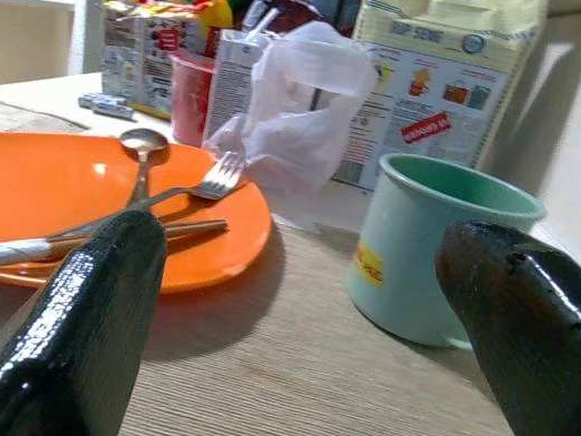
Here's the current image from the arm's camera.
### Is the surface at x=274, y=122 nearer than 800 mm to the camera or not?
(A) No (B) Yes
(B)

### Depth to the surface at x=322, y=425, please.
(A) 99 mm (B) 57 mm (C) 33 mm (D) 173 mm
(D)

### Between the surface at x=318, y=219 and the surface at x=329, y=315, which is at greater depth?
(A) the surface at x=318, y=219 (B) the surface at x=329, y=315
(A)

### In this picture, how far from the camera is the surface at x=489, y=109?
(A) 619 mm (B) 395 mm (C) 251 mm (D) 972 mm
(B)

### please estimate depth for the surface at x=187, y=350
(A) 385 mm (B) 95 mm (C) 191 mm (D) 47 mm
(C)

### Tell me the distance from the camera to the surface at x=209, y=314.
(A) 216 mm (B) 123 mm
(A)

